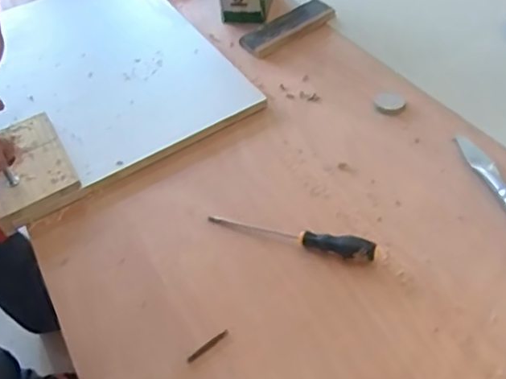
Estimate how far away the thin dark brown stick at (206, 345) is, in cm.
68.0
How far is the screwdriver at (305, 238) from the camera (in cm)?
77.1
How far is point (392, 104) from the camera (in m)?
0.960
